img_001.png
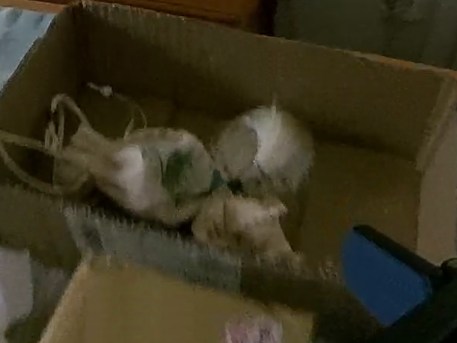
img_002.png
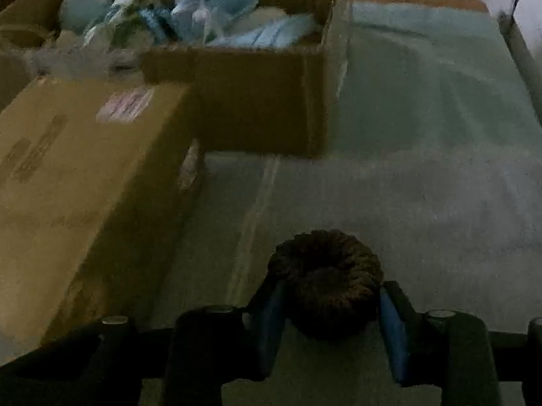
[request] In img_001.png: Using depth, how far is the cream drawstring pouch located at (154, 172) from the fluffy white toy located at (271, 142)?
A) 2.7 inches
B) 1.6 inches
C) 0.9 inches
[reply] A)
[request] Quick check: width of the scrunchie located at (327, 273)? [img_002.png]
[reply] 1.2 inches.
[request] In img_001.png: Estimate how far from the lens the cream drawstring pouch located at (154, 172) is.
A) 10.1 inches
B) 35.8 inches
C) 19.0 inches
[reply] A)
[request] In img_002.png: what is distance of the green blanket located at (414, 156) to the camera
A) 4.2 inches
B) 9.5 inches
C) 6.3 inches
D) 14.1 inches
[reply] B)
